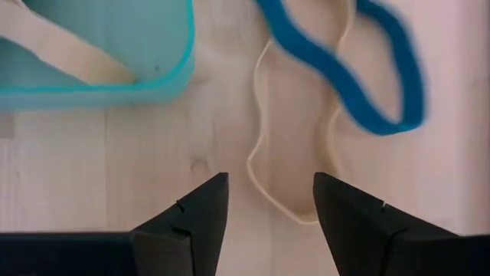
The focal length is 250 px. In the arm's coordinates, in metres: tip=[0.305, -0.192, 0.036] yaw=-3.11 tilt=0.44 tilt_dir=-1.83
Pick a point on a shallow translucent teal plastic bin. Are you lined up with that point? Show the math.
Shallow translucent teal plastic bin: pixel (140, 30)
Where the gripper would land: (254, 174)
Gap right in the image ≈ -0.068 m
Gap up in the image ≈ 0.084 m
Image right, in the arm's axes = (cos(yaw), sin(yaw)) = (cos(-3.11), sin(-3.11)) = (-1.000, -0.032)
Image up, in the arm's axes = (-sin(yaw), cos(yaw)) = (0.032, -1.000)
Move = gap right × image right + gap up × image up = -0.068 × (-1.000, -0.032) + 0.084 × (0.032, -1.000) = (0.071, -0.082) m
Goal = tip + move = (0.305, -0.192) + (0.071, -0.082) = (0.376, -0.274) m
Length of the move = √(0.071² + (-0.082)²) = 0.108 m
Lined up (within 0.02 m)? 0.108 ≥ 0.02, so no
